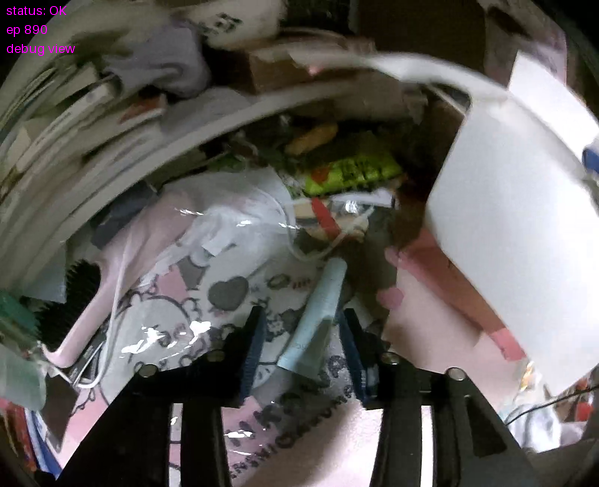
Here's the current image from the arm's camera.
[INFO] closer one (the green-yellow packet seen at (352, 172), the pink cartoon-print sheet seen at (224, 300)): The pink cartoon-print sheet
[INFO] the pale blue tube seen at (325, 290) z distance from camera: 15.5cm
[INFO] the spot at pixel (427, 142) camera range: 23.8cm
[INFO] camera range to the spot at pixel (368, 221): 20.3cm
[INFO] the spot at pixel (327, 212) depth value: 20.4cm
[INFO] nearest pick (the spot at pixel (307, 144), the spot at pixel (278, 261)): The spot at pixel (278, 261)
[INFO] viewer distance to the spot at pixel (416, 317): 14.7cm
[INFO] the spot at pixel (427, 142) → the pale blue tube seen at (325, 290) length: 24.0cm
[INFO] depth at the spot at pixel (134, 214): 15.4cm
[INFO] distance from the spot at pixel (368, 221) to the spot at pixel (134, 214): 20.7cm
